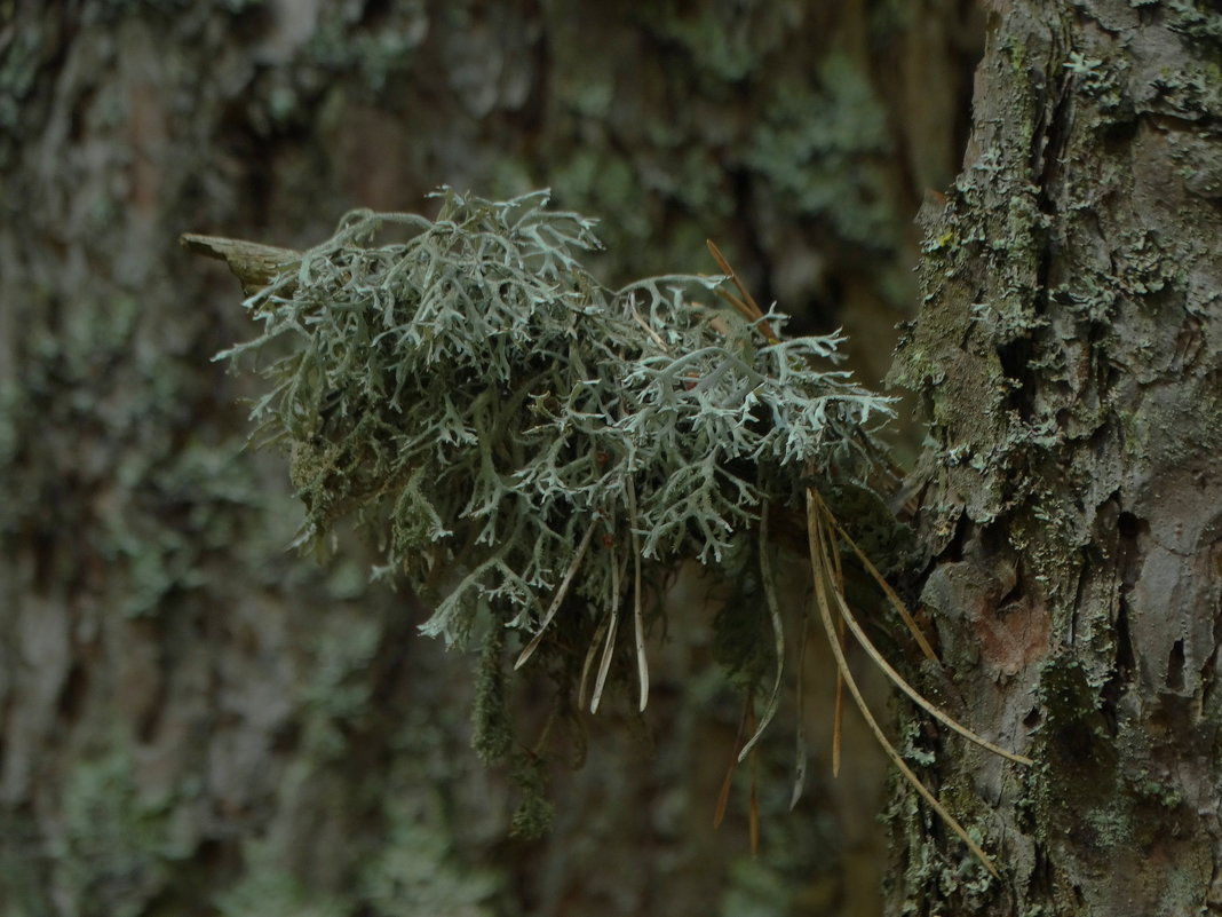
distance from camera to the lichen clump? I need it in centimeters. Tell me briefly.
In this image, the depth of the lichen clump is roughly 22.7 centimetres.
How much does the lichen clump measure along its longest side? I need it in centimeters. Tell me briefly.
The longest side of the lichen clump is approximately 8.6 centimetres.
